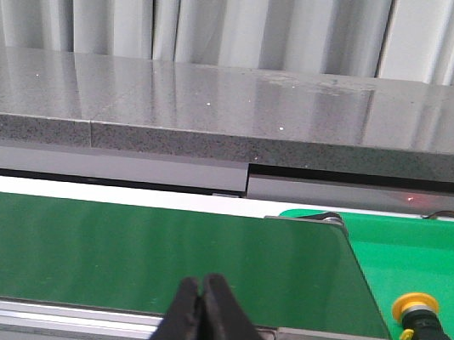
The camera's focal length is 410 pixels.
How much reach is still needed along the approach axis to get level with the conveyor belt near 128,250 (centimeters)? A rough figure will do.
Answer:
20 cm
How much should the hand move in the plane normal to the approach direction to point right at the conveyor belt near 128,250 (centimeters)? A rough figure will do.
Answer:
left by 6 cm, down by 9 cm
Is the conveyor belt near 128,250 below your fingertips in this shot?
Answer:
no
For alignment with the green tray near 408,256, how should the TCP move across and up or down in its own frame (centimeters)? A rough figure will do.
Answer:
right by 23 cm, down by 15 cm
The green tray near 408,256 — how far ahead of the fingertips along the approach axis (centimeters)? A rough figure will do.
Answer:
31 cm
